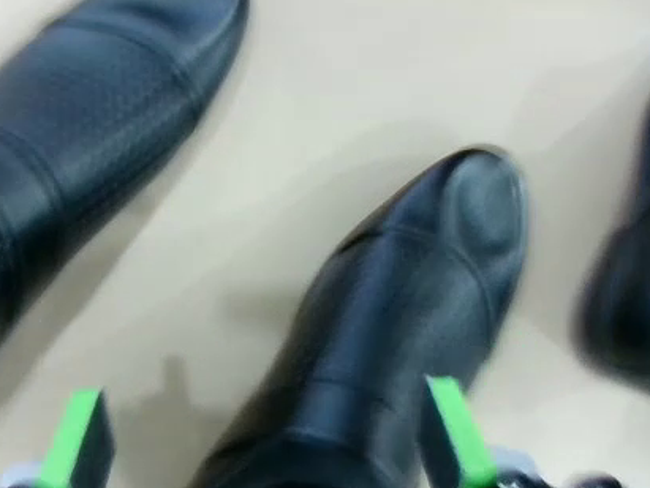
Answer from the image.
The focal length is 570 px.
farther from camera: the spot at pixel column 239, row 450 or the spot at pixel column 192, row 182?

The spot at pixel column 192, row 182

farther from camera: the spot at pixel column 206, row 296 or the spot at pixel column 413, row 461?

The spot at pixel column 206, row 296

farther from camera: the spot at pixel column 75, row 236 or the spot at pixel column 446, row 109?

The spot at pixel column 446, row 109

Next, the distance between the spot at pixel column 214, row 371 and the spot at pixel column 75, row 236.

Approximately 9.4 cm

